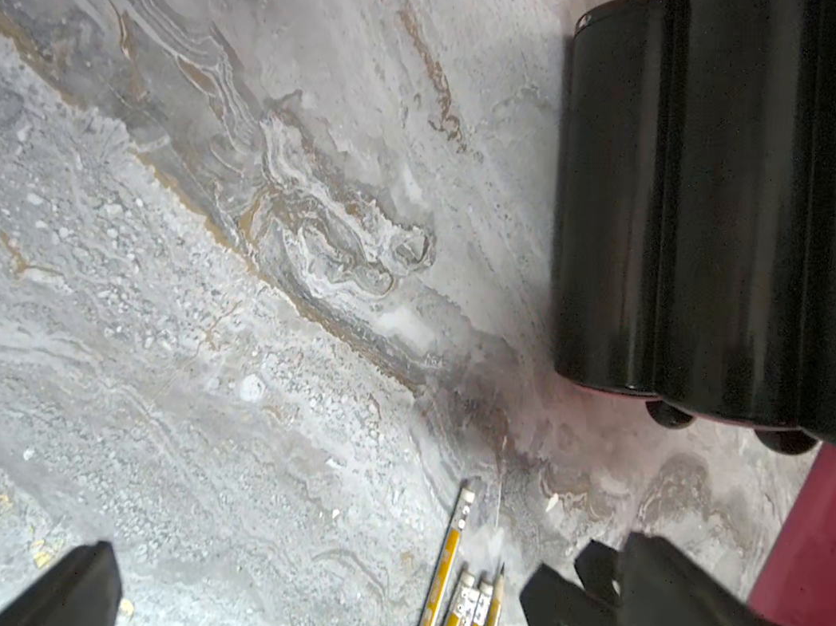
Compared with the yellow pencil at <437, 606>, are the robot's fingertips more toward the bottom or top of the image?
The robot's fingertips are closer to the top edge than the yellow pencil at <437, 606>.

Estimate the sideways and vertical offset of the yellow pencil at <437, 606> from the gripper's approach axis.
The alignment correction needed for the yellow pencil at <437, 606> in the end effector's frame is 3.6 centimetres right and 18.5 centimetres down.

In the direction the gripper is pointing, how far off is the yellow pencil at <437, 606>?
Ignoring sideways offset, the yellow pencil at <437, 606> is ahead of the fingertips along the gripper's pointing direction by 10.7 centimetres.

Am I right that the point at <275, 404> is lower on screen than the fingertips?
No.

